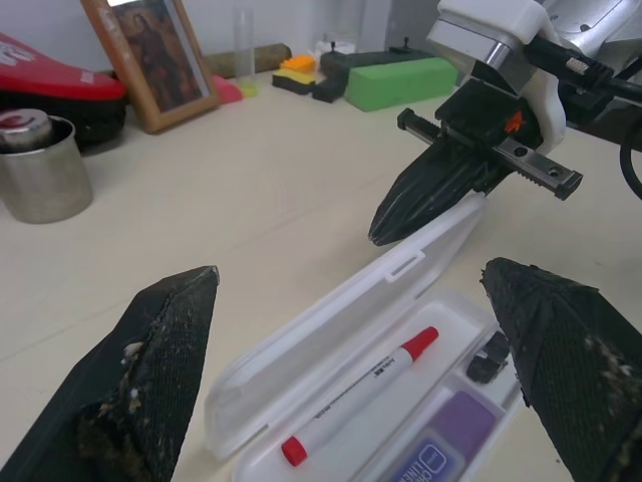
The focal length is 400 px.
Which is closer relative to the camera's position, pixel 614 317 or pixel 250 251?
pixel 614 317

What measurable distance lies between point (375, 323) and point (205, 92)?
1.394 feet

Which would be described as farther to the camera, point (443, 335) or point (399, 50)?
point (399, 50)

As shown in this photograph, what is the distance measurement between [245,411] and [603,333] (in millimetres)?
179

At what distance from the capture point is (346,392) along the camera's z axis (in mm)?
234

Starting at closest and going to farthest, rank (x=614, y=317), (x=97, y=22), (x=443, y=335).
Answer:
(x=614, y=317)
(x=443, y=335)
(x=97, y=22)

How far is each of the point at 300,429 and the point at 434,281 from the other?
0.16 m

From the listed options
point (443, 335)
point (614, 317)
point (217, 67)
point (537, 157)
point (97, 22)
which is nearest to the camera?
point (614, 317)

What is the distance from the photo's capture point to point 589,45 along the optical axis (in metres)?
0.20

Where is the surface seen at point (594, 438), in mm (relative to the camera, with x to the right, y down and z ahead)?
(45, 32, 64)

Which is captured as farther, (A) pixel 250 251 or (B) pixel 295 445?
(A) pixel 250 251

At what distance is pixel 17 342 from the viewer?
259 mm

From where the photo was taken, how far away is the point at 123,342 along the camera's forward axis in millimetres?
65

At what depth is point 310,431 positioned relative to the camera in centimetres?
21.5

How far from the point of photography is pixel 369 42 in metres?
0.81

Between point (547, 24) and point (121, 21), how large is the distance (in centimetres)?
46.4

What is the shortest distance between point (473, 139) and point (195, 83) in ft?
1.44

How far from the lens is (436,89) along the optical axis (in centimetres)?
66.1

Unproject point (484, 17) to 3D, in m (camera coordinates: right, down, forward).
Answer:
(0.062, -0.087, 0.150)

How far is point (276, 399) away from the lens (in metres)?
0.22

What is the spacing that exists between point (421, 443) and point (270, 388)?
86mm

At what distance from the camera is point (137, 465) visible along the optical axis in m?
0.06

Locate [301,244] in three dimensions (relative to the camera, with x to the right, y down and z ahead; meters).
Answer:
(-0.017, 0.001, 0.348)
